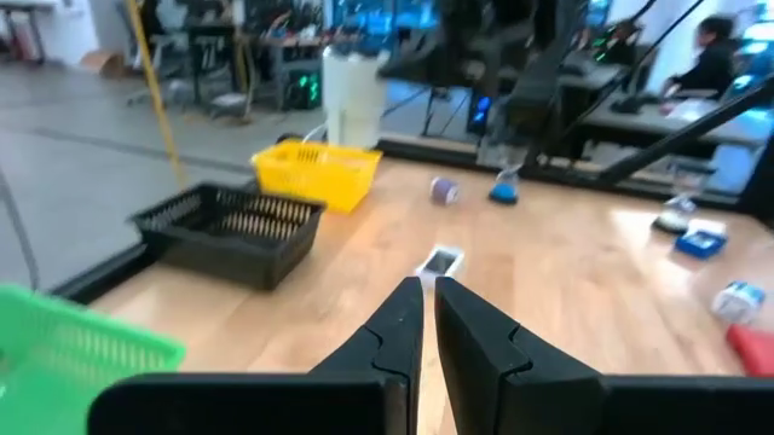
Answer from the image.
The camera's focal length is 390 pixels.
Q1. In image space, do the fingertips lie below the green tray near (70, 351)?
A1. no

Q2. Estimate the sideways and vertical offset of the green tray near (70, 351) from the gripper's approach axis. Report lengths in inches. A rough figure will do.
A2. left: 8 inches, then down: 4 inches

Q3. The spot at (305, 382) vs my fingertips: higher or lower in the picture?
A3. lower

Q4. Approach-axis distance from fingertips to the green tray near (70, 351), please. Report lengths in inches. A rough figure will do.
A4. 4 inches

